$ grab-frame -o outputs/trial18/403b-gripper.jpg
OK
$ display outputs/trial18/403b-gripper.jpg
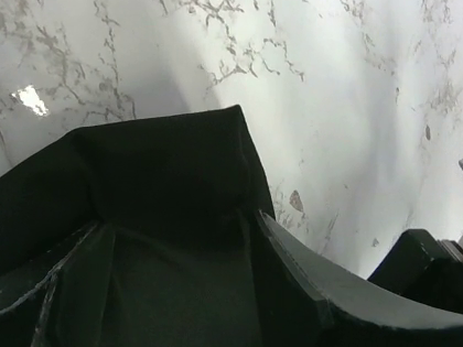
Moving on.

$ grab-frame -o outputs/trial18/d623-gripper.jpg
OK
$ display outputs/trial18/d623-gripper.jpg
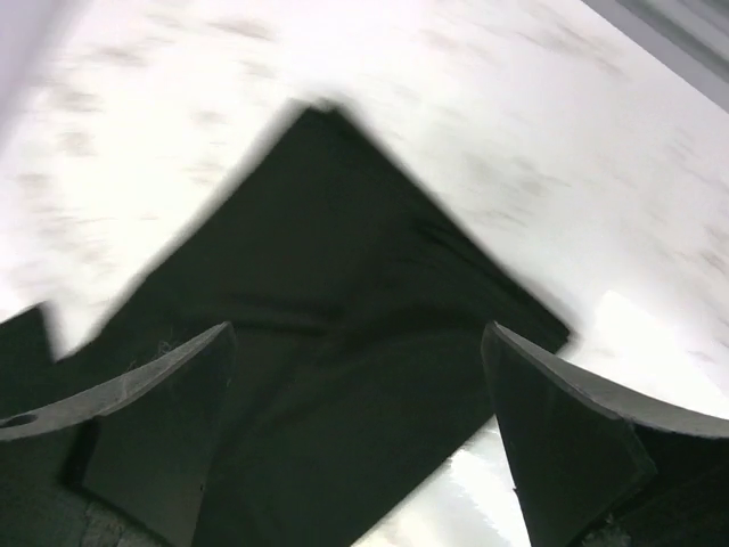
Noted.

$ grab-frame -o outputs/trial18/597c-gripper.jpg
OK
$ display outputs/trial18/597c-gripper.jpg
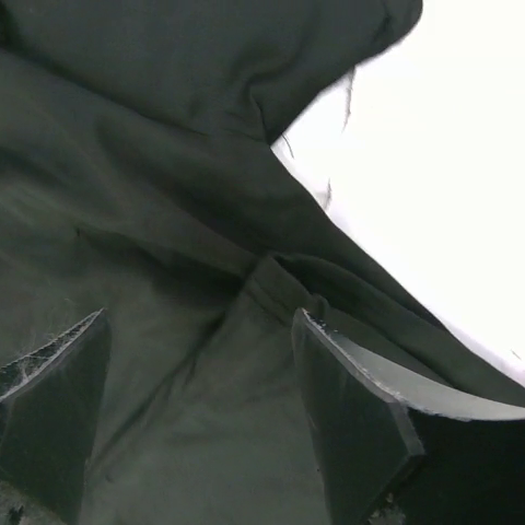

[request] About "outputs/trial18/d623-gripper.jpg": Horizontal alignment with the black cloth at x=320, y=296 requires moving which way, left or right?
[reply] Relative to the gripper, the black cloth at x=320, y=296 is on the left.
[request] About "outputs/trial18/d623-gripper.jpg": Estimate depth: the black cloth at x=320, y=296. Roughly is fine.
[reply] The camera depth at the black cloth at x=320, y=296 is 0.34 metres.
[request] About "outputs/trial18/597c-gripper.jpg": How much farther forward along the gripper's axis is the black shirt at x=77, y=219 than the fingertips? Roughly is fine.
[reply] The approach depth from the fingertips to the black shirt at x=77, y=219 is about 0.06 metres.
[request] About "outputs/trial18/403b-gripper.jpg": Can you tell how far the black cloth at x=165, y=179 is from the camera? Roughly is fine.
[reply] The distance between the lens and the black cloth at x=165, y=179 is 0.15 metres.
